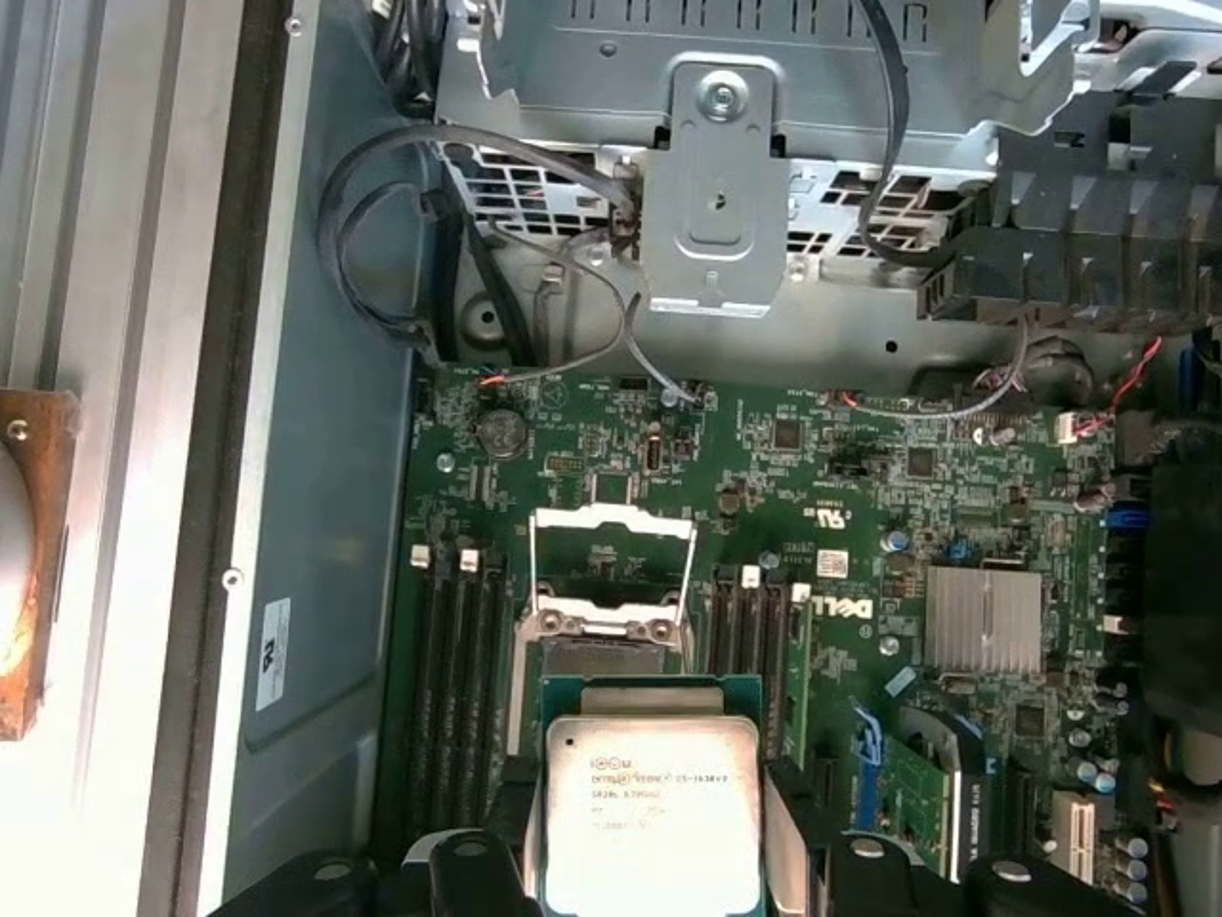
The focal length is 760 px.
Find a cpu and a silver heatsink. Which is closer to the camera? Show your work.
Cpu: pixel (650, 812), depth ~ 14.6 cm
Silver heatsink: pixel (982, 621), depth ~ 31.1 cm
Depths: 14.6 < 31.1
Answer: cpu
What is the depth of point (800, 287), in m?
0.35
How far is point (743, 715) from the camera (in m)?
0.16
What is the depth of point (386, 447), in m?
0.30
